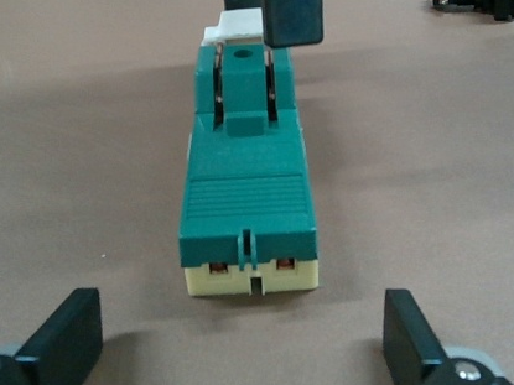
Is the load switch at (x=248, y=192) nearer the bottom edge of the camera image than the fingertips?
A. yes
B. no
B. no
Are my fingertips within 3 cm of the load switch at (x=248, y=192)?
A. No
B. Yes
A. No
